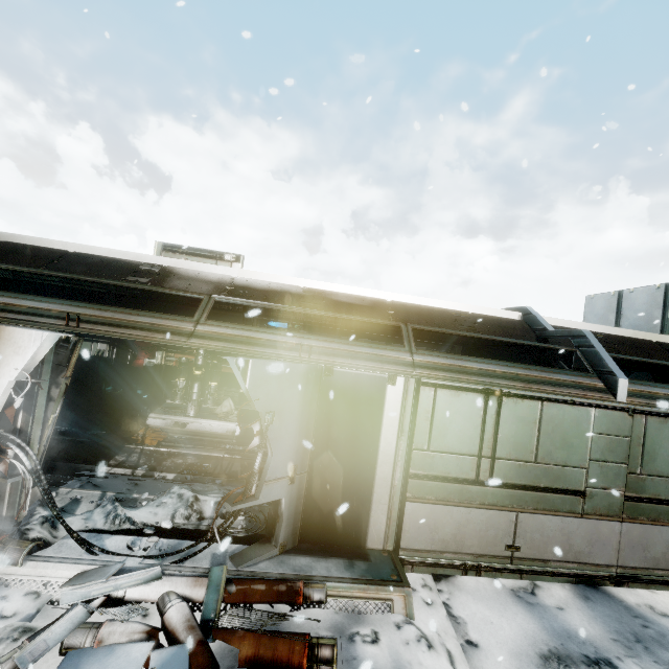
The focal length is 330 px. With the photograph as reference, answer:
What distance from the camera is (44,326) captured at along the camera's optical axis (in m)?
4.82

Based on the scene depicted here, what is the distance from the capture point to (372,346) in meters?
5.72

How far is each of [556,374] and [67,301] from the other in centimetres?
833

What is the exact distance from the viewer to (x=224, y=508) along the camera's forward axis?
5.50 metres

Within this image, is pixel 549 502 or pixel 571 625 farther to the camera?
pixel 549 502

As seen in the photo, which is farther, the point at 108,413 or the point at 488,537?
the point at 108,413

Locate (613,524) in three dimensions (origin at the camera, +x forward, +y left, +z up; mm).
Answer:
(5391, -4489, -3057)

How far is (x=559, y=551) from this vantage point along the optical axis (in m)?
5.29

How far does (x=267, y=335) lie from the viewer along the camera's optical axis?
5496mm

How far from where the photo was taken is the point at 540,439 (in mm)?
5293

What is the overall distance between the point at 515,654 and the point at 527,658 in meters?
0.12

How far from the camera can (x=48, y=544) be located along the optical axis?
4.25 m

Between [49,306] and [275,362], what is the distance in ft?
12.4

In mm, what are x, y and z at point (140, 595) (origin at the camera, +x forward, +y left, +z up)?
(3793, 2199, -2957)

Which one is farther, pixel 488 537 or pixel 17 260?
pixel 17 260

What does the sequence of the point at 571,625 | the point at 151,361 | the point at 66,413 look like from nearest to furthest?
the point at 571,625, the point at 66,413, the point at 151,361

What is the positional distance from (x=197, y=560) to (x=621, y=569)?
6552mm

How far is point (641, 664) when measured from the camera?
3898 millimetres

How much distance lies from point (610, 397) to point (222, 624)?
21.9ft

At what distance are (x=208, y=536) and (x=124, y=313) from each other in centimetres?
356

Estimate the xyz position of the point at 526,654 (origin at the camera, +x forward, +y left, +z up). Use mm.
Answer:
(3979, -2281, -3811)

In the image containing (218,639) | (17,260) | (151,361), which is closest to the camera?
(218,639)

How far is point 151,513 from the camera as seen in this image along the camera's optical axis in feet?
16.9
